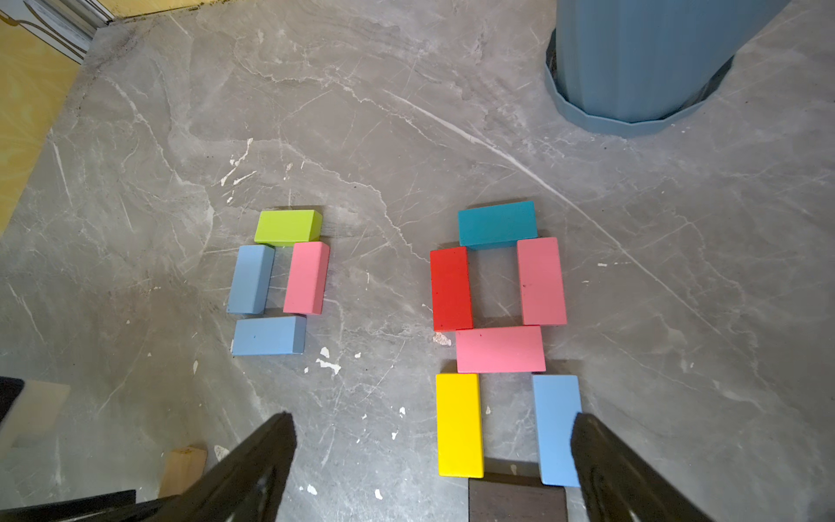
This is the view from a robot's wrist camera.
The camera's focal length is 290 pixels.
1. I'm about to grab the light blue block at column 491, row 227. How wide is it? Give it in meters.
The light blue block at column 491, row 227 is approximately 0.032 meters in width.
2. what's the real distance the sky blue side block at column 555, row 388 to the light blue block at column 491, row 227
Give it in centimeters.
The distance of the sky blue side block at column 555, row 388 from the light blue block at column 491, row 227 is about 11.4 centimeters.
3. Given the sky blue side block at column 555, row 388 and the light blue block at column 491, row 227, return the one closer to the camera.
Between the light blue block at column 491, row 227 and the sky blue side block at column 555, row 388, the nearer to the camera turns out to be the sky blue side block.
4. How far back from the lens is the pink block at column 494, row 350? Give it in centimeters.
From where the picture was taken, the pink block at column 494, row 350 is about 20.7 centimeters away.
